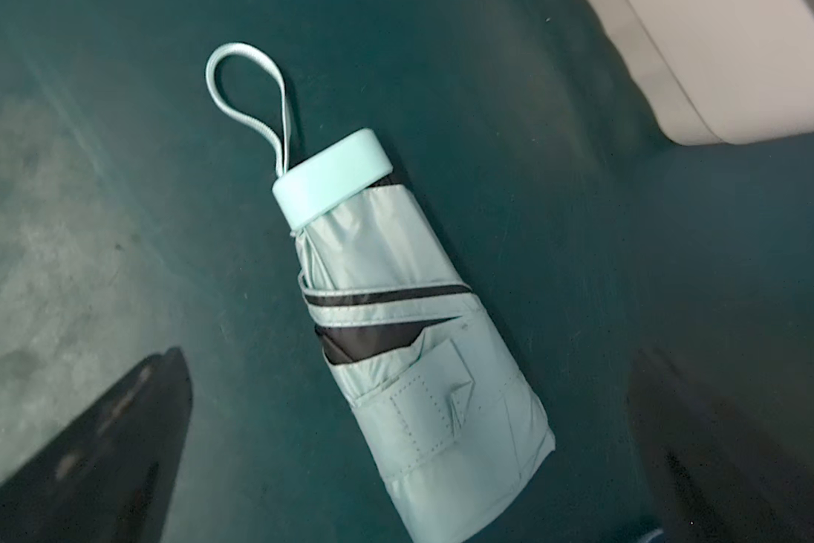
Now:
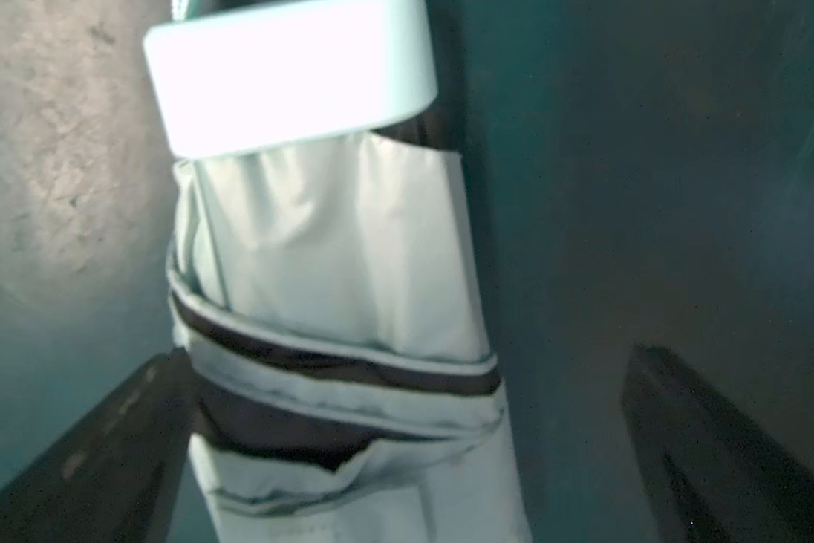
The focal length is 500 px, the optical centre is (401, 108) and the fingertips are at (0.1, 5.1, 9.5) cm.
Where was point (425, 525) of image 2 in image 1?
[463, 365]
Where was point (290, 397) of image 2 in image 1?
[376, 318]
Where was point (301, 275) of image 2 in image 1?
[363, 258]
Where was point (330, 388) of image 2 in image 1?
[393, 306]
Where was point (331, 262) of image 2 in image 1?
[373, 249]
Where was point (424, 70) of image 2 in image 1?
[382, 155]
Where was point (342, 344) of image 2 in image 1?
[390, 286]
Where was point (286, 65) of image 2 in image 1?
[334, 168]
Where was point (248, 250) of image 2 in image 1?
[338, 253]
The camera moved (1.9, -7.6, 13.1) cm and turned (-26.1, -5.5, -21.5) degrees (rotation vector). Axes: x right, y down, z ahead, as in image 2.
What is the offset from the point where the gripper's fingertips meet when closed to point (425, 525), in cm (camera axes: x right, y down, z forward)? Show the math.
Match in image 1: (463, 365)
Lens distortion: small
Without the rotation = (463, 365) rotated by (26.1, 5.5, 21.5) degrees = (453, 136)
Disparity in y = 136 − 525 = -389 px
Pixels from centre = 136 − 108 = 28 px
Depth = (focal length × move down − pixels from centre × move ahead) ÷ disparity = (500 × (-7.6) − 28 × 13.1) ÷ (-389) = (-3800 − 366.8) ÷ (-389) = -4166.8 ÷ (-389) = 10.7 cm
Right of the camera ≈ 0.5 cm
Down from the camera ≈ 8.4 cm
Offset = (right, down, depth) − fingertips = (0.5, 8.4, 10.7) − (0.1, 5.1, 9.5) = (0.4, 3.3, 1.2) cm
Between the fingers? no
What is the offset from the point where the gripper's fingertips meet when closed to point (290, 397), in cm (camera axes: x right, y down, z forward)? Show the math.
Match in image 1: (376, 318)
Lens distortion: small
Without the rotation = (376, 318) rotated by (26.1, 5.5, 21.5) degrees = (395, 71)
Disparity in y = 71 − 397 = -326 px
Pixels from centre = 71 − 108 = -37 px
Depth = (focal length × move down − pixels from centre × move ahead) ÷ disparity = (500 × (-7.6) − (-37) × 13.1) ÷ (-326) = (-3800 − (-484.7)) ÷ (-326) = -3315.3 ÷ (-326) = 10.2 cm
Right of the camera ≈ -2.3 cm
Down from the camera ≈ 5.5 cm
Offset = (right, down, depth) − fingertips = (-2.3, 5.5, 10.2) − (0.1, 5.1, 9.5) = (-2.4, 0.4, 0.7) cm
Between the fingers? maybe
